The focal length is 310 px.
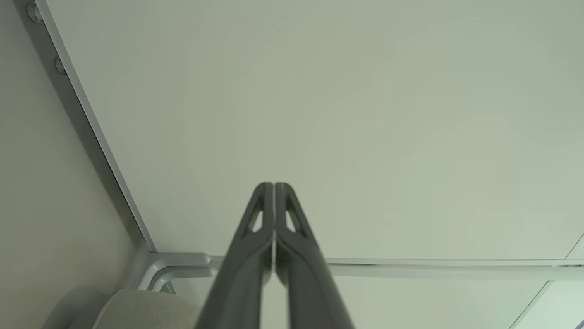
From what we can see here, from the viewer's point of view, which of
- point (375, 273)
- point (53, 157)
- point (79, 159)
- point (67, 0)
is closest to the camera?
point (67, 0)

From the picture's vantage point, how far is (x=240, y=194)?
0.71 meters

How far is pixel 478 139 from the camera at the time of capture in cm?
59.3

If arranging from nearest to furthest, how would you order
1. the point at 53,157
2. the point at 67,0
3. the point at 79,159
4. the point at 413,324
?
1. the point at 67,0
2. the point at 53,157
3. the point at 79,159
4. the point at 413,324

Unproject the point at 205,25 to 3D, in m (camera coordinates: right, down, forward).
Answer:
(-0.142, -0.228, 0.500)

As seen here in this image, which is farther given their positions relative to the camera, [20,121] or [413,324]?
[413,324]

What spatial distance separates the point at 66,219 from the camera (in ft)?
2.00

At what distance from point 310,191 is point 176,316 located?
0.39 meters

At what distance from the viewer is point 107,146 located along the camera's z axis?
0.64 metres

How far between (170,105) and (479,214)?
0.69m

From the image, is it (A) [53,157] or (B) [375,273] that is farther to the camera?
(B) [375,273]

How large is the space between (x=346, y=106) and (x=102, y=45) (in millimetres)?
448

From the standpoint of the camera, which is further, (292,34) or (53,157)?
(53,157)

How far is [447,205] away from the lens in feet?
2.26

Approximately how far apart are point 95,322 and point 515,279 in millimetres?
992

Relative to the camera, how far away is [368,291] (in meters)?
0.86

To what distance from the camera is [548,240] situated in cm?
73.8

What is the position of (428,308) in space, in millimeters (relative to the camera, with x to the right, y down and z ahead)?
(391, 413, 897)

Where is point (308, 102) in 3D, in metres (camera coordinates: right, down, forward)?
(0.029, -0.114, 0.572)

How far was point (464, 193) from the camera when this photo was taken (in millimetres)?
666

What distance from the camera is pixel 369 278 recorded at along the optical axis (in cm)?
83.0

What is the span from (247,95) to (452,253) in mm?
627

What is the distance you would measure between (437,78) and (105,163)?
0.77m
